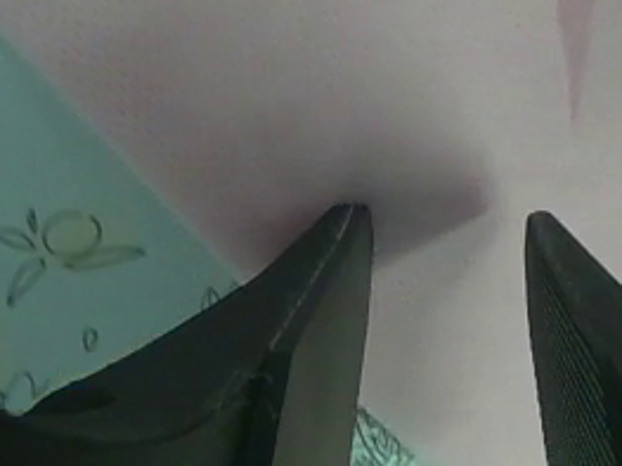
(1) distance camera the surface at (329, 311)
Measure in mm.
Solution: Approximately 109 mm.
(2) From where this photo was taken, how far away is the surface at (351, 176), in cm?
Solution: Depth: 15 cm.
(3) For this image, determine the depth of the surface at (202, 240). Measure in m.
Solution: I'd estimate 0.15 m.
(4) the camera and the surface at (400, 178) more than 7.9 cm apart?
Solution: Yes.
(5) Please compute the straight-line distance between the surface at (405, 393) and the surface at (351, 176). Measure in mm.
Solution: It's about 50 mm.
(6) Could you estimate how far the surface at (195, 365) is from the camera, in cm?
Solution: 9 cm.
